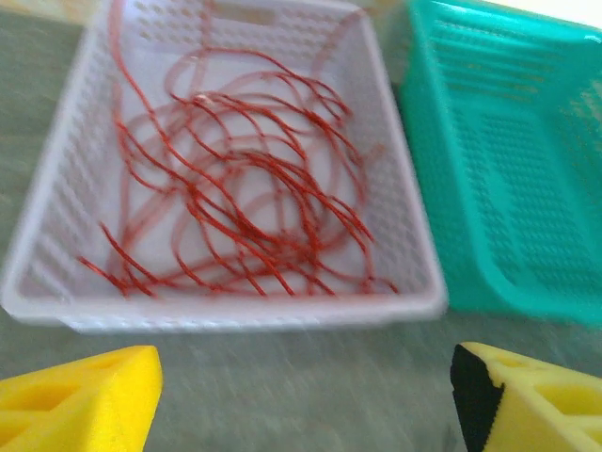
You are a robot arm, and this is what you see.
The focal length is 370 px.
Is the fingertip distance to the white basket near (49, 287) shorter than 10 cm?
=> No
